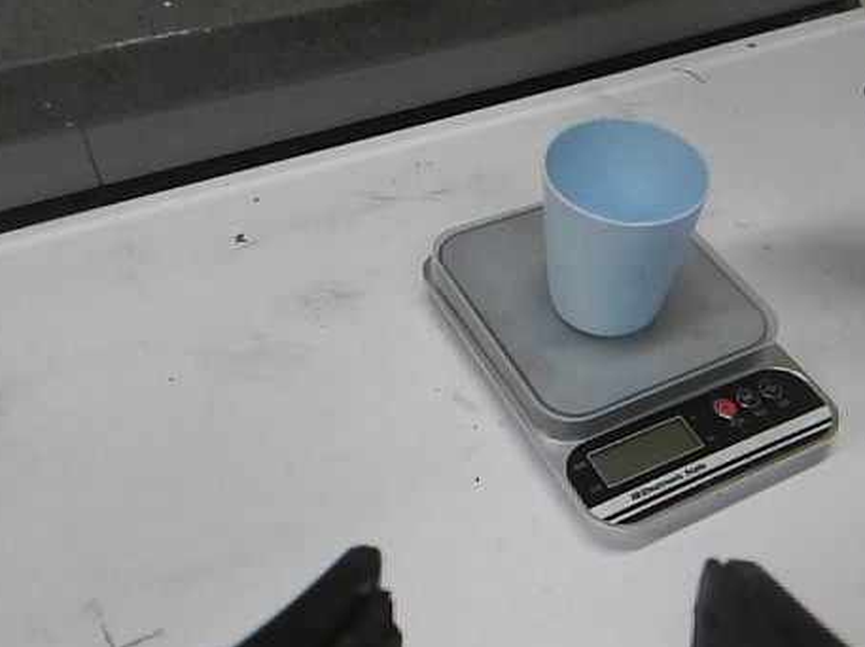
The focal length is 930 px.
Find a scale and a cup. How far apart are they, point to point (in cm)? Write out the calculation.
Scale: at (672, 419), depth ≈ 44.9 cm
Cup: at (627, 182), depth ≈ 45.1 cm
Offset across the image ≈ 11.7 cm
Depth offset = 45.1 − 44.9 = 0.2 cm
Straight-line distance = √(offset across the image² + depth offset²) = √(11.7² + 0.2²) = 11.7 cm
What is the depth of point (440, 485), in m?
0.44
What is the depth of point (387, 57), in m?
0.57
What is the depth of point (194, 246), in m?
0.53
